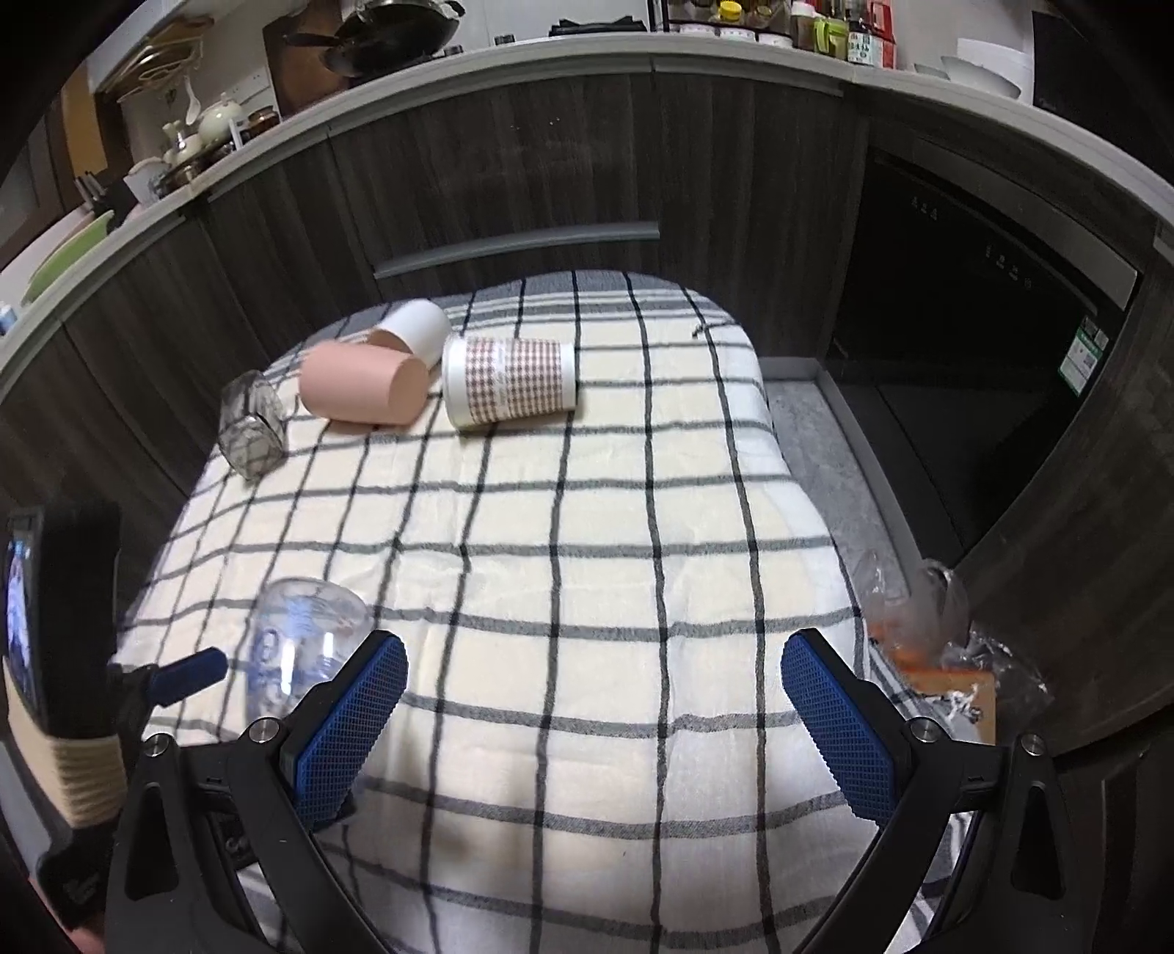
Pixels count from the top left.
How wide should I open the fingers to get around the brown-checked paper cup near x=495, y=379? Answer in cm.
5.8 cm
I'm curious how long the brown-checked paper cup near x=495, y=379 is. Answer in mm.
94 mm
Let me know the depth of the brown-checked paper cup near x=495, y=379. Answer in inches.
12.0 in
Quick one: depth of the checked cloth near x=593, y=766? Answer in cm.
19.5 cm
